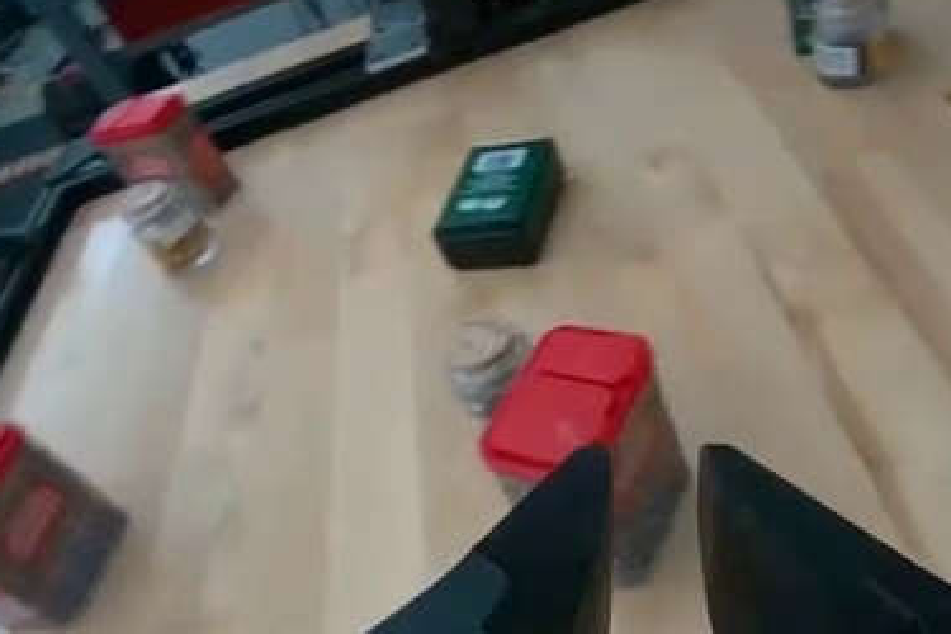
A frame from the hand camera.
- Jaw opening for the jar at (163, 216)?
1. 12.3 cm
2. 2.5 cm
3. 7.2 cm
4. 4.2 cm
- 4
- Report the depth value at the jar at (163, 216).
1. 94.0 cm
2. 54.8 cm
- 2
